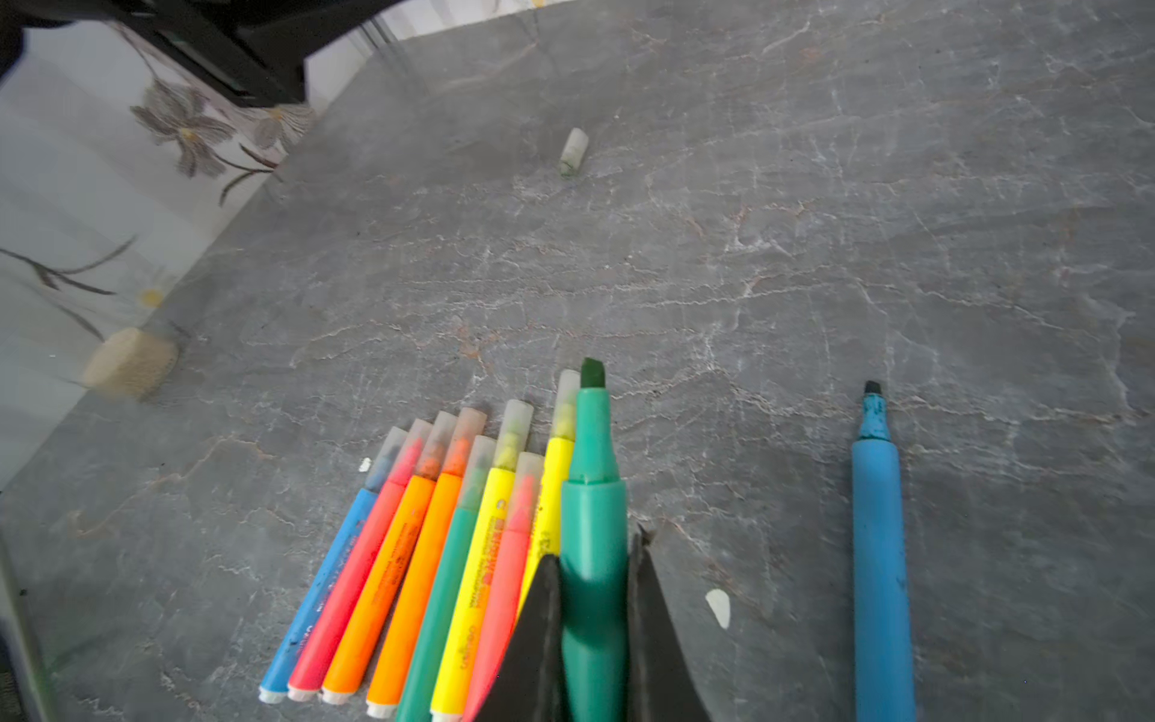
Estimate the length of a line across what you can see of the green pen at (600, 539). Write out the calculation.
True size ≈ 1.4 cm
Edges: (561, 539), (627, 539)
Apparent size = 627 - 561 = 66 px
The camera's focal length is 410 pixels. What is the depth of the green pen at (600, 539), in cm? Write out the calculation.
Depth = focal length * true size / apparent size = 410 * 1.4 / 66 = 8.7 cm
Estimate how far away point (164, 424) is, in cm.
36.4
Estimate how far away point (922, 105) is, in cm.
23.3
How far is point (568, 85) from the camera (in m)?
0.381
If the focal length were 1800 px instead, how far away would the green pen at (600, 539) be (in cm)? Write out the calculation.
Depth = focal length * true size / apparent size = 1800 * 1.4 / 66 = 38.2 cm
